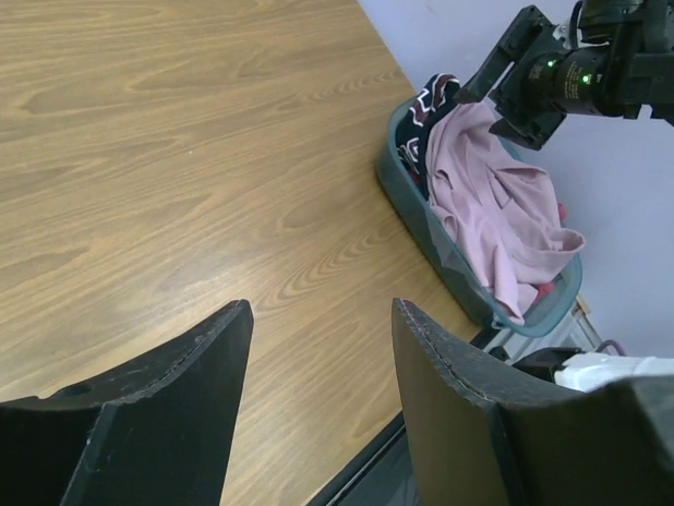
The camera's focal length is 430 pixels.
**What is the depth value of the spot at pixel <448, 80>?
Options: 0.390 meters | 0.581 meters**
0.581 meters

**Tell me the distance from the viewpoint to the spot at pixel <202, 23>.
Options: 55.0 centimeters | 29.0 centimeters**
55.0 centimeters

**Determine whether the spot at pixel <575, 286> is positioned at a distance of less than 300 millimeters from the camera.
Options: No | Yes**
No

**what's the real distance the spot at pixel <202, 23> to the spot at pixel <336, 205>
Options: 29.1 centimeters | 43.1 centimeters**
29.1 centimeters

